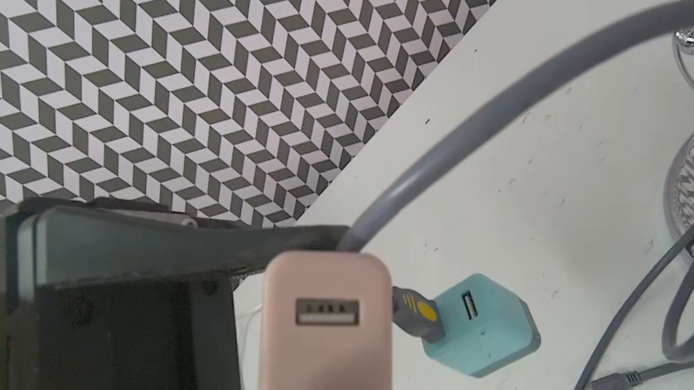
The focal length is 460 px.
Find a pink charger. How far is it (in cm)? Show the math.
Position in the image: (322, 330)
Edge pixels: (260, 365), (392, 368)
Size in the image = √((392 - 260)² + (368 - 365)²) = 132 px
Real size ≈ 2.7 cm
Distance = focal length × real size / size in the image = 460 × 2.7 / 132 = 9.4 cm
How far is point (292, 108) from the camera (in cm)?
63.9
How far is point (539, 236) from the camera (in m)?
0.364
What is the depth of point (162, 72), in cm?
57.4
